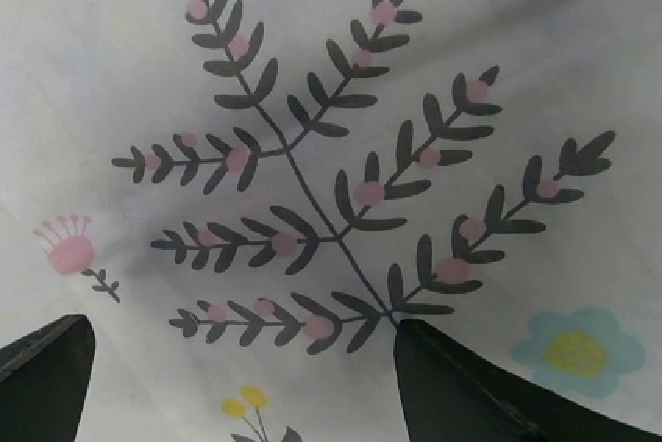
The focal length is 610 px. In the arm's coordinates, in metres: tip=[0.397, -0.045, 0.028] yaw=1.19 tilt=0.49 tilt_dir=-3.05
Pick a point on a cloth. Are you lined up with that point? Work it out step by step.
Cloth: at (294, 113)
Going straight down, the gripper lands at: (251, 311)
Offset right in the picture ≈ 0.011 m
Offset up in the picture ≈ 0.052 m
Picture right, in the arm's axes = (cos(yaw), sin(yaw)) = (cos(1.19), sin(1.19)) = (0.372, 0.928)
Picture up, in the arm's axes = (-sin(yaw), cos(yaw)) = (-0.928, 0.372)
Move = offset right × picture right + offset up × picture up = 0.011 × (0.372, 0.928) + 0.052 × (-0.928, 0.372) = (-0.044, 0.030) m
Target = tip + move = (0.397, -0.045) + (-0.044, 0.030) = (0.353, -0.015) m
Distance to move = √((-0.044)² + 0.030²) = 0.053 m
Lined up (within 0.02 m)? 0.053 ≥ 0.02, so no
